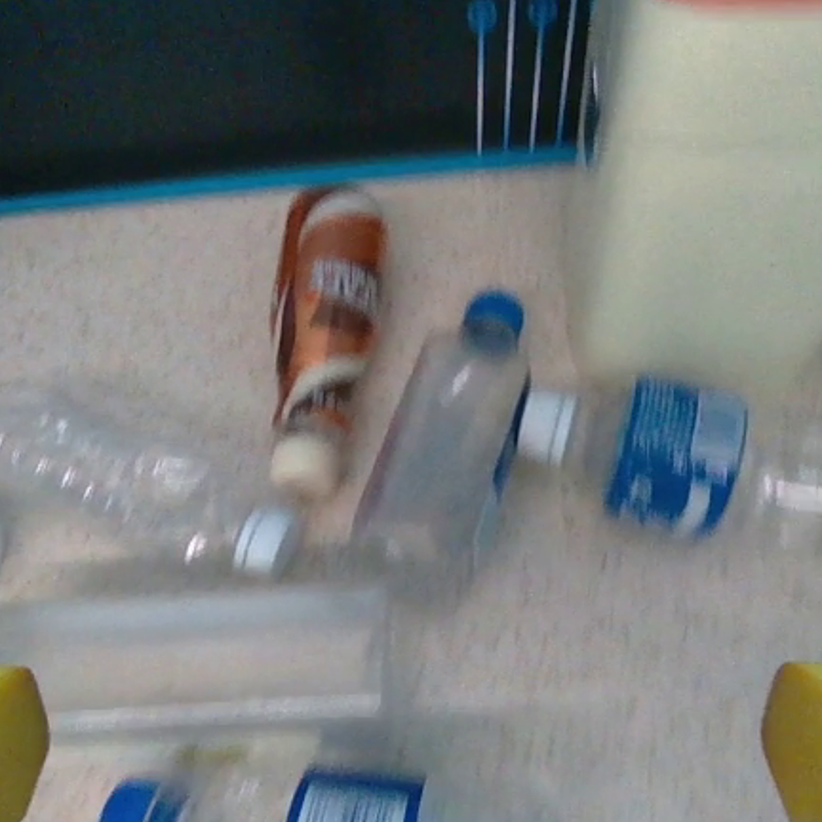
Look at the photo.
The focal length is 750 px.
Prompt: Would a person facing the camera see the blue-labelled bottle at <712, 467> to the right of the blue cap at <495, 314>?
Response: No

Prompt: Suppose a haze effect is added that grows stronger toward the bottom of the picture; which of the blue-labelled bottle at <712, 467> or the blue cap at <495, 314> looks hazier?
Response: The blue-labelled bottle

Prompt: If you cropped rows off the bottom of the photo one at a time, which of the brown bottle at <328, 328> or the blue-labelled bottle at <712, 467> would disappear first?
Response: The blue-labelled bottle

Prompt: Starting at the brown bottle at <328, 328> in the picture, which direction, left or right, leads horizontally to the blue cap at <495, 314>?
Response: Right

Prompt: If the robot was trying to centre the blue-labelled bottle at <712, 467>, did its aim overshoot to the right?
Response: No

